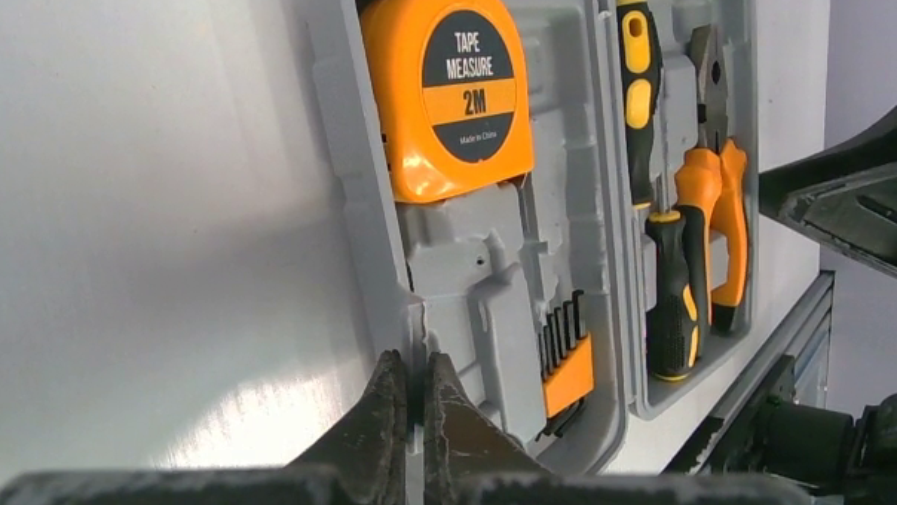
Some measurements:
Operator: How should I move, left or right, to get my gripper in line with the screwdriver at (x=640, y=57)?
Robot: right
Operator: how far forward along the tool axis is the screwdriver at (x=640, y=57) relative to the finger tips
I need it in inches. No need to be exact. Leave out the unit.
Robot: 5
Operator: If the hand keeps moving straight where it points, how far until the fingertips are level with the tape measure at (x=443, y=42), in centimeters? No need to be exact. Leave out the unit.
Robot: 7
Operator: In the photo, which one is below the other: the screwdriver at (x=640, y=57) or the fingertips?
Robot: the fingertips
